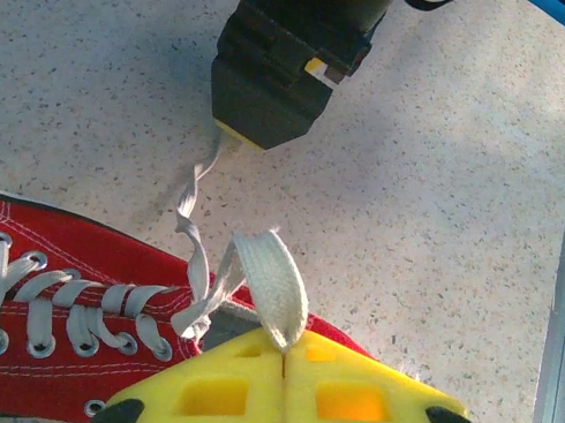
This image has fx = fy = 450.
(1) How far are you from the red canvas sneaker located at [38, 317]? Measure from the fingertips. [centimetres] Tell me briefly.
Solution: I'd put it at 11.3 cm.
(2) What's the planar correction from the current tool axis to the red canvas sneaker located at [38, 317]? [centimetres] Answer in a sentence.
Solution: It's 8.9 cm to the left and 4.1 cm down in the gripper's frame.
